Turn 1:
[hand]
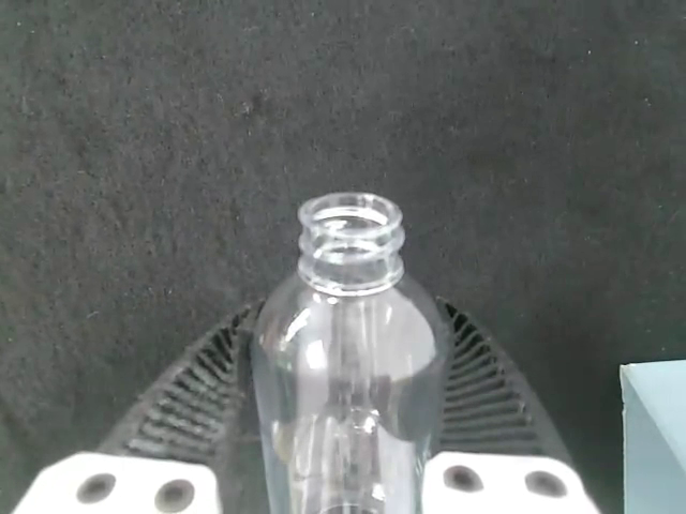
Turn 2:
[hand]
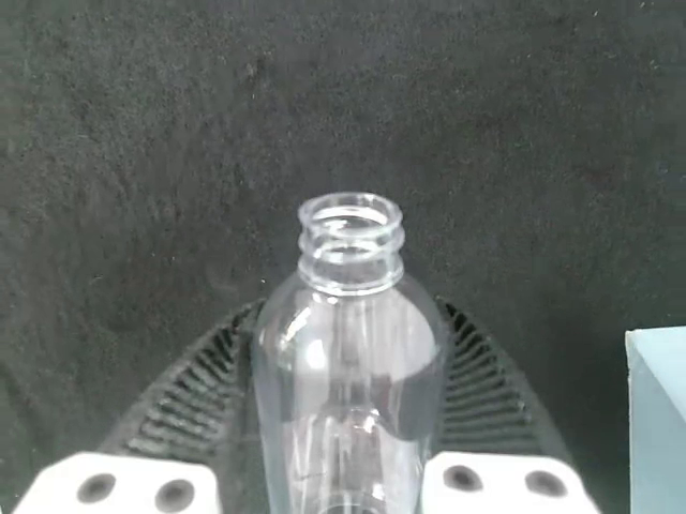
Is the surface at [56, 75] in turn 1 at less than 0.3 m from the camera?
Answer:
Yes
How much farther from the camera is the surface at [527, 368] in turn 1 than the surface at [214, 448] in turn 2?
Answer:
0.125 m
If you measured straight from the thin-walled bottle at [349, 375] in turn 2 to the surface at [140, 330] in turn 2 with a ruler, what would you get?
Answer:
0.145 m
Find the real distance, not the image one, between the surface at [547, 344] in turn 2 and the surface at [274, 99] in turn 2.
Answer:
0.159 m
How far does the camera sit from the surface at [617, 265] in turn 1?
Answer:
0.210 m
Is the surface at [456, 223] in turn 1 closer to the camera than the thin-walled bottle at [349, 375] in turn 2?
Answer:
No
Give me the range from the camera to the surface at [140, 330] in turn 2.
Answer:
0.217 m
